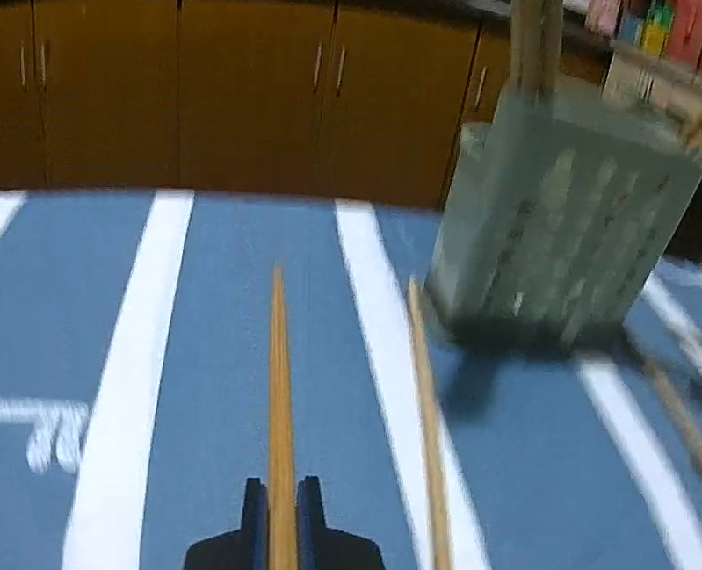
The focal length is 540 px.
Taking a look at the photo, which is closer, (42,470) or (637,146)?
(42,470)

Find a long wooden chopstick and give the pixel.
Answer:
(280,386)

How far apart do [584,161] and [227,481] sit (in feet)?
0.692

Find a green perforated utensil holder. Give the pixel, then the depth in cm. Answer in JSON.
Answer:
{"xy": [555, 220], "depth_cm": 25.3}

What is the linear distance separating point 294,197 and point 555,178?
132.5cm

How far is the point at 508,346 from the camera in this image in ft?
0.993

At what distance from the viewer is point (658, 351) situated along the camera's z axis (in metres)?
0.340

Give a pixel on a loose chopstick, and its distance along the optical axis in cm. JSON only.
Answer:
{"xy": [428, 439], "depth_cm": 23.4}

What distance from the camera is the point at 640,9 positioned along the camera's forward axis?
167.8cm

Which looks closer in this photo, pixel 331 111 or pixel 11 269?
pixel 11 269

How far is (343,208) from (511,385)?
0.192 m

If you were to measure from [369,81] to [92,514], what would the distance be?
4.387 ft

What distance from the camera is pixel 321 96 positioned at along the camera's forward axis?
1.353 meters

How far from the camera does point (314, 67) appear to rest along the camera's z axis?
1303 millimetres

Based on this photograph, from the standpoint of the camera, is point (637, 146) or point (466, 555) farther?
point (637, 146)

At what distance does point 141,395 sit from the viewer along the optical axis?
223 mm

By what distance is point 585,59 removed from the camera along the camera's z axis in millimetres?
1349

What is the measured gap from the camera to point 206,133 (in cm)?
136.3

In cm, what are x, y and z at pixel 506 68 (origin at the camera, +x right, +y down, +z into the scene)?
(43.4, -59.9, 136.0)

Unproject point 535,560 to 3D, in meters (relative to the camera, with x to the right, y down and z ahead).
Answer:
(0.078, 0.108, 0.189)
